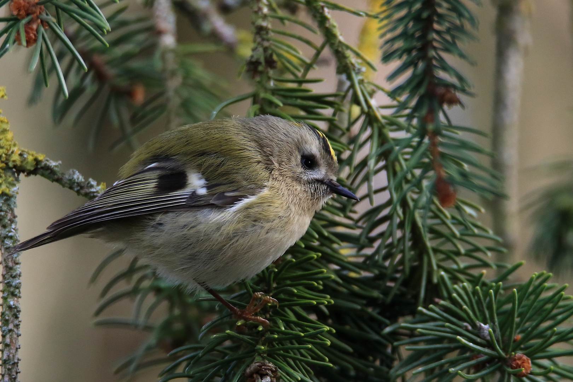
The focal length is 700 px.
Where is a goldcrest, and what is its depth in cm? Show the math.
Position in the image: (212, 198)
Edge pixels: (11, 250), (335, 167)
Apparent span = sqrt((335 - 11)^2 + (250 - 167)^2) = 334 px
True span ≈ 8.4 cm
Depth = focal length * true span / apparent span = 700 * 8.4 / 334 = 17.6 cm
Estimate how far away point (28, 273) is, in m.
0.26
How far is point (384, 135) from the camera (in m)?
0.17
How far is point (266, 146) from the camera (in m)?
0.19
